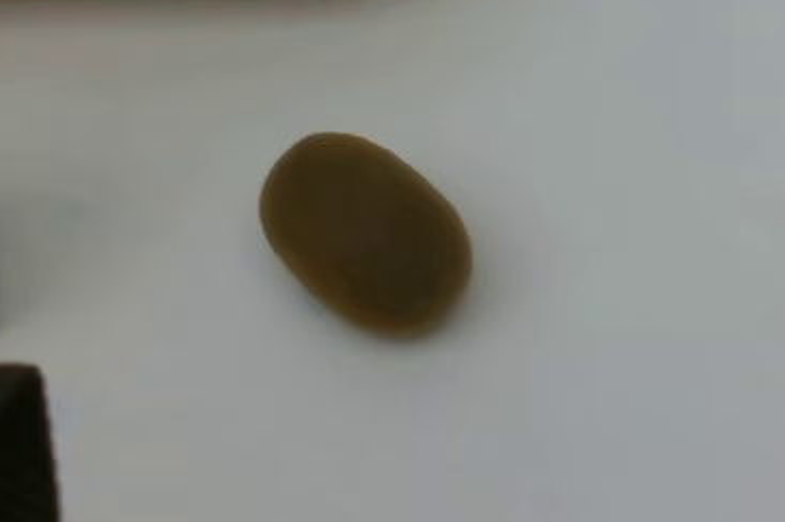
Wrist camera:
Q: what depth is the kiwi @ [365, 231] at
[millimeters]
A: Depth: 425mm.
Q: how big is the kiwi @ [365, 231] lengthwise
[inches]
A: Estimated 3.2in.
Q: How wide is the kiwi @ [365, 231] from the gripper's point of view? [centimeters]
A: Roughly 5.4cm.
